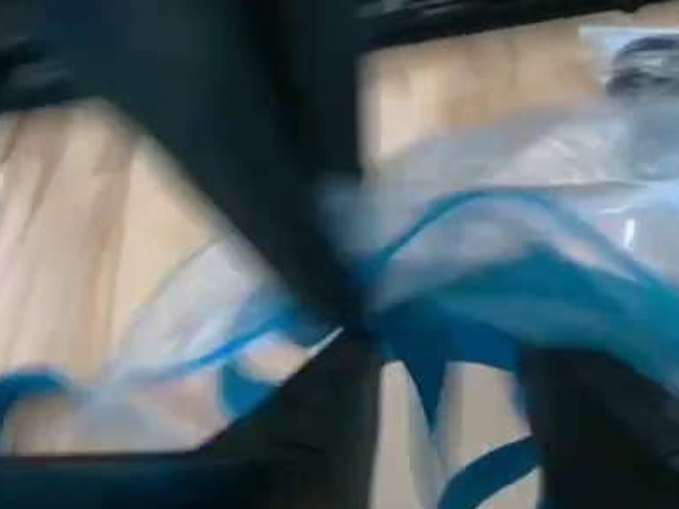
Prompt: How far away does pixel (534,109) sit from the point where this was shot in cm? Tell me briefly.
Response: Its depth is about 34.3 centimetres.

Prompt: I need to know which is nearer the camera, pixel (27,172) or pixel (364,331). Tell me briefly.
Response: Pixel (364,331) is nearer.

Prompt: Compared with pixel (4,118), is pixel (298,7) closer to the camera?
Response: Yep.

Prompt: Are the camera and pixel (508,42) separated by more than 20 centimetres?
Response: Yep.

Prompt: What's the z-distance of pixel (128,140) from the camera in cm? Tell me briefly.
Response: I'd estimate 38.1 centimetres.

